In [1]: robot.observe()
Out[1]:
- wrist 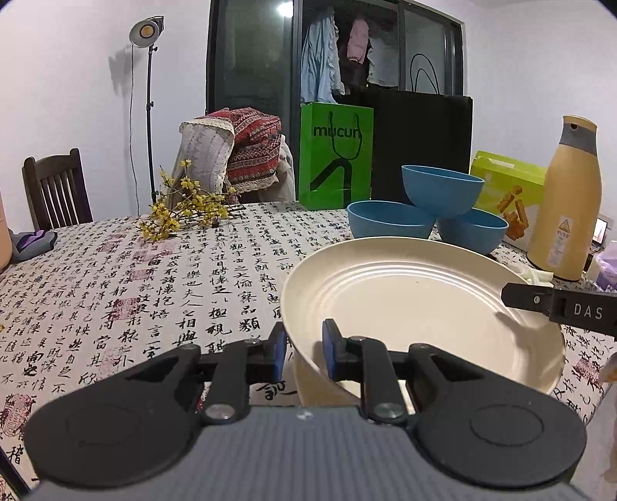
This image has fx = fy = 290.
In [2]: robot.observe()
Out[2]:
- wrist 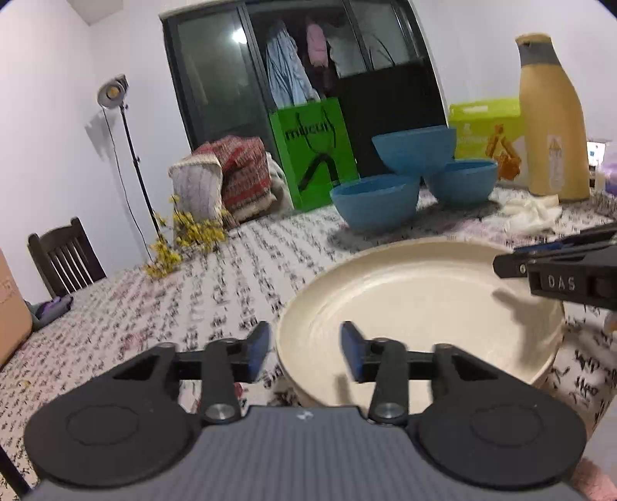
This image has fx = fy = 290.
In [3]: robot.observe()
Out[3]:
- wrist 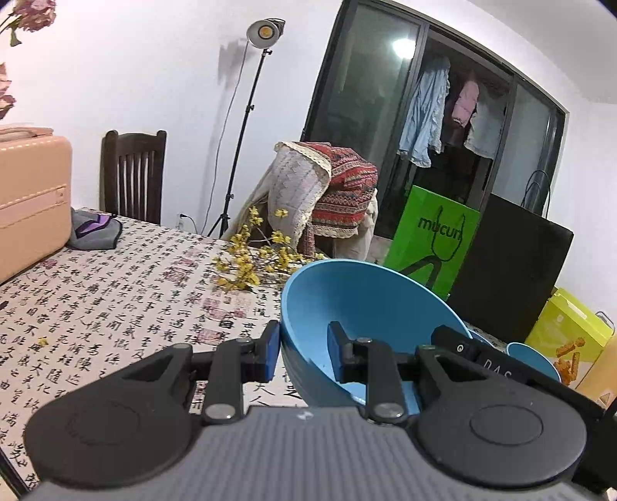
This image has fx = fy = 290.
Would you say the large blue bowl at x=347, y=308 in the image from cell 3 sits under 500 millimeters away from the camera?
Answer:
Yep.
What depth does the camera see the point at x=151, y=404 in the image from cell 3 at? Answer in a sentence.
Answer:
The estimated depth of the point at x=151, y=404 in the image from cell 3 from the camera is 55 millimeters.
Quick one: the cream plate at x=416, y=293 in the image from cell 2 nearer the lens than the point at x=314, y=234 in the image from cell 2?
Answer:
Yep.
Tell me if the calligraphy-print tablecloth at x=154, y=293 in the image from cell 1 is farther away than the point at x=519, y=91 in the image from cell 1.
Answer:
Nope.
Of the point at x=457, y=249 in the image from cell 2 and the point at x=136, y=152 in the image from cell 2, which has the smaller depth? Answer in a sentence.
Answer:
Of the point at x=457, y=249 in the image from cell 2 and the point at x=136, y=152 in the image from cell 2, nearest the camera position is the point at x=457, y=249 in the image from cell 2.
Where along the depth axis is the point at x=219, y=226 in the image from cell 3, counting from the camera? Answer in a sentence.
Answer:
Measured from the camera, the point at x=219, y=226 in the image from cell 3 is 1903 millimeters away.
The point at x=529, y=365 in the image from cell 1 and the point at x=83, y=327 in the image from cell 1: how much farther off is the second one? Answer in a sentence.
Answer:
Relative to the point at x=529, y=365 in the image from cell 1, the point at x=83, y=327 in the image from cell 1 is further back by 123 millimeters.
